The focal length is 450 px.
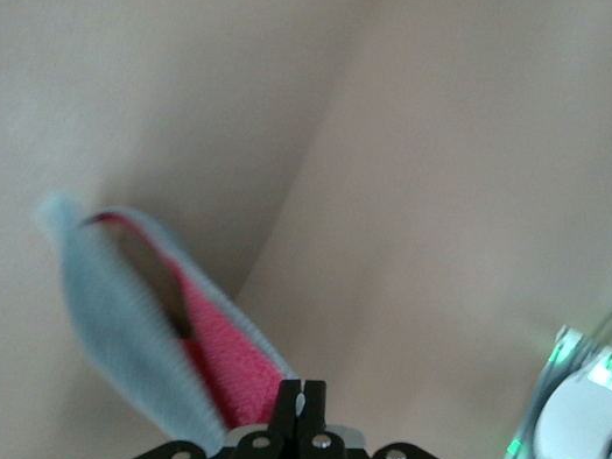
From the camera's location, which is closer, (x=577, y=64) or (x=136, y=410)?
(x=136, y=410)

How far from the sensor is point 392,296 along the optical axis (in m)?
0.47

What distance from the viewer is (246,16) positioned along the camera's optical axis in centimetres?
38.4

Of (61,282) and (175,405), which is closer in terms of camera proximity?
(175,405)

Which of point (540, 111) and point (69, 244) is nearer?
point (69, 244)

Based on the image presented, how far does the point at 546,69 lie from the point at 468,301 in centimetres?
28.4

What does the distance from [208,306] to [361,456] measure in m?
0.14

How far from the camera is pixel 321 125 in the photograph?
0.42 m

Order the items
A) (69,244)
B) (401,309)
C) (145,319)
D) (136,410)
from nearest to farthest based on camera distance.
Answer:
(145,319) < (69,244) < (136,410) < (401,309)

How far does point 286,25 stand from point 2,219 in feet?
0.89

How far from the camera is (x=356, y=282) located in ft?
1.48

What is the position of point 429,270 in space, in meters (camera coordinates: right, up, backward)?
(0.134, -0.045, -0.483)

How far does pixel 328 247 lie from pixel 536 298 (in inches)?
11.74

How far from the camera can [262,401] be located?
17.4cm

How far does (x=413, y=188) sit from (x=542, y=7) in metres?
0.26

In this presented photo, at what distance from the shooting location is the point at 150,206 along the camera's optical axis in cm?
37.5

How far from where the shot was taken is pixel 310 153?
1.372ft

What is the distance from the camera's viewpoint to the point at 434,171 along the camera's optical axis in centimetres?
46.9

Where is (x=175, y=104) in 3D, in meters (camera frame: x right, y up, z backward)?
(-0.105, 0.101, -0.372)

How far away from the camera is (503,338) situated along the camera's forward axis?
0.54 m

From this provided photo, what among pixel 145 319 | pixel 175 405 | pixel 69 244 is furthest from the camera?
pixel 69 244

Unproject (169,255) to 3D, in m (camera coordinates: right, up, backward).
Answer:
(-0.107, -0.021, -0.361)

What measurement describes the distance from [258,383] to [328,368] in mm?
285
